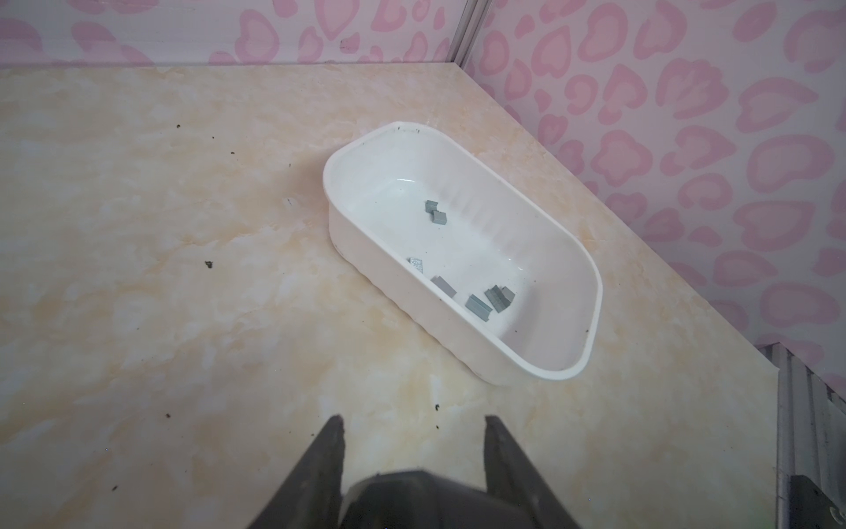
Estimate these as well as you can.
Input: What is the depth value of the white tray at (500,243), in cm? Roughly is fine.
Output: 33 cm.
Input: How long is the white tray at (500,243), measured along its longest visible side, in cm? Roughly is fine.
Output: 24 cm.
